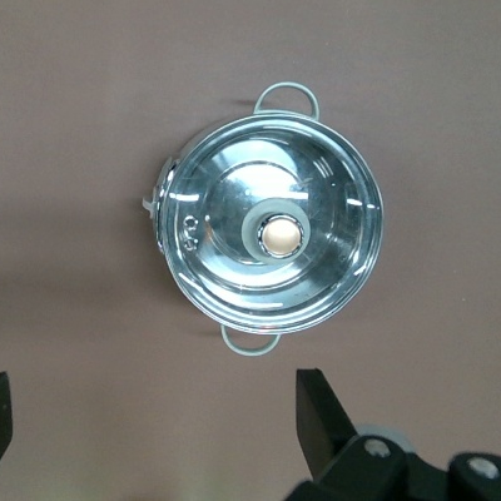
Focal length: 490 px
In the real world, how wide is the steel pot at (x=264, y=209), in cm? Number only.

24

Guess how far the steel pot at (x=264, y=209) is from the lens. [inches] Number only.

19

